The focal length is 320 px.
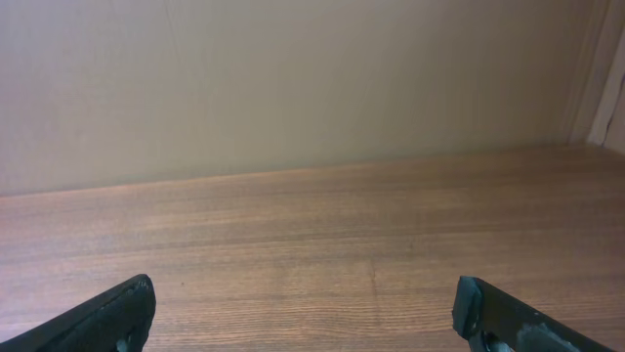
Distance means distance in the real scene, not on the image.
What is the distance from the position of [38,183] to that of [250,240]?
1.798 feet

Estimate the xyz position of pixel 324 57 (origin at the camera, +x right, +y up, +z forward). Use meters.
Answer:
(0.027, 0.206, 0.552)

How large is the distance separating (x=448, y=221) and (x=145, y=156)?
0.570 meters

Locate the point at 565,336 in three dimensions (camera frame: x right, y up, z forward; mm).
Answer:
(50, -31, 61)

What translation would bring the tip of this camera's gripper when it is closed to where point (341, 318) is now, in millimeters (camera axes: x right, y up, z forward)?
(31, -102, 209)

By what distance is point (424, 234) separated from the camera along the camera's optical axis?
40.5 centimetres

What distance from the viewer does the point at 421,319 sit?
0.962 feet

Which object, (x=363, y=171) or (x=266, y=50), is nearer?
(x=266, y=50)

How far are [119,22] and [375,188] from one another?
51.2 centimetres

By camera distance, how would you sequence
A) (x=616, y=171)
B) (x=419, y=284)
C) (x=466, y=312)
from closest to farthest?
(x=466, y=312)
(x=419, y=284)
(x=616, y=171)

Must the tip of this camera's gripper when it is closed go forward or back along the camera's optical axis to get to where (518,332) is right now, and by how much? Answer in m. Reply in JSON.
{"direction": "back", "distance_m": 0.025}

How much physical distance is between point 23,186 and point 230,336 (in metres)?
0.659

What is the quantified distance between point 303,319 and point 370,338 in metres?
0.066

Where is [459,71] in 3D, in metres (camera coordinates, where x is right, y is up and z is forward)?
(0.268, 0.184, 0.561)

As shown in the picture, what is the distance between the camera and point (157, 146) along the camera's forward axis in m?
0.627

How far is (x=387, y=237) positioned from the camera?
0.407m

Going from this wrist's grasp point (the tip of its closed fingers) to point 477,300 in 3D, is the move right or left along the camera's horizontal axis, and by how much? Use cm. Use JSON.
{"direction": "right", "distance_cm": 4.6}

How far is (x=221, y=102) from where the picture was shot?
0.588 metres

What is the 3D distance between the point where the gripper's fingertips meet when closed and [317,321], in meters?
0.235

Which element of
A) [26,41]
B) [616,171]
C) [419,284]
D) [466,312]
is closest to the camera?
[466,312]

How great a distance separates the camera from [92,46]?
0.546 metres

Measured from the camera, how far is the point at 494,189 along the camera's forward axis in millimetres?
481

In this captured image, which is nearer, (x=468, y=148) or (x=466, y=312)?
(x=466, y=312)

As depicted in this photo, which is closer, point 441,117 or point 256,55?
point 256,55

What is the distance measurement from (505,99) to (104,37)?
722 mm

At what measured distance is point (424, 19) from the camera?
525 millimetres

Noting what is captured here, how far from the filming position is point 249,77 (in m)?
0.568
